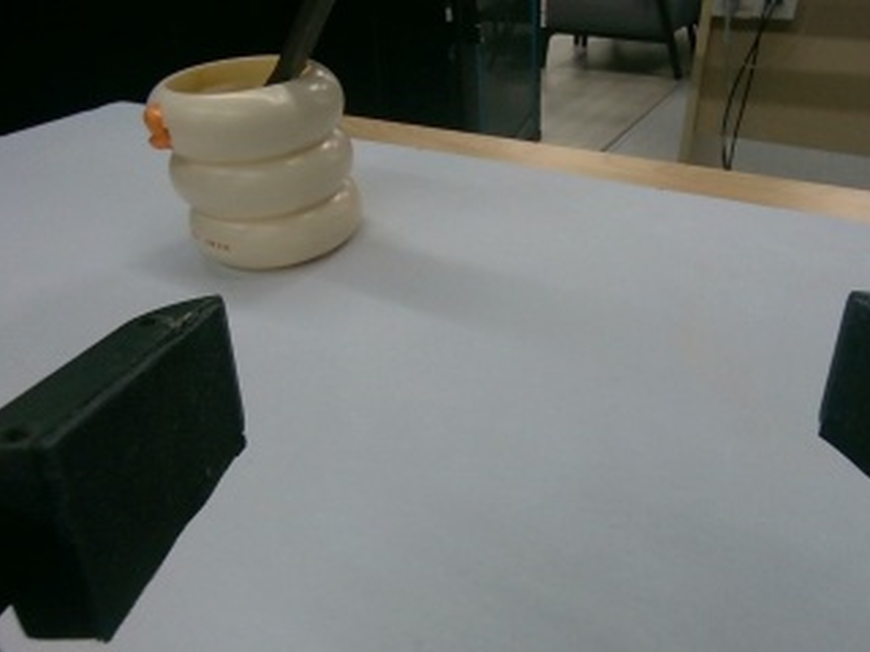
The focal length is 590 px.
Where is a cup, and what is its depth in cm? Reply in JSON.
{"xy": [259, 142], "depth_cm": 29.8}
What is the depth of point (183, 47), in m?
1.356
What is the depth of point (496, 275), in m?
0.330
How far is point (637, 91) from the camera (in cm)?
299.5
